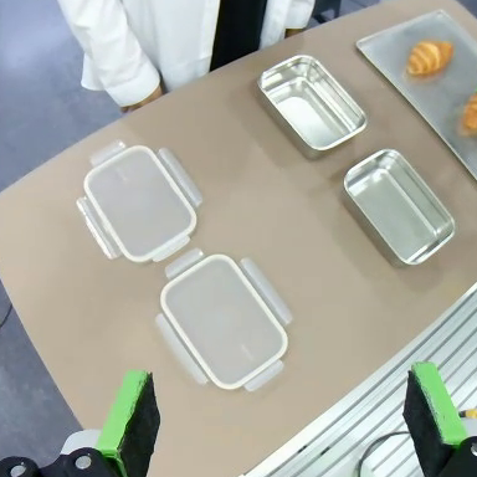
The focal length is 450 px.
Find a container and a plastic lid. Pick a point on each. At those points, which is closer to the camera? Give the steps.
Container: pixel (313, 107), depth ≈ 80.3 cm
Plastic lid: pixel (216, 312), depth ≈ 66.6 cm
Compare the depths: 66.6 < 80.3
Closer to the camera: plastic lid
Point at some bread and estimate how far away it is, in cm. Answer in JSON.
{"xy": [429, 57], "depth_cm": 83.9}
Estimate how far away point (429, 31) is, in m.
0.922
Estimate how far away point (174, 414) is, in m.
0.614
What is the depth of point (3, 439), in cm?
126.5
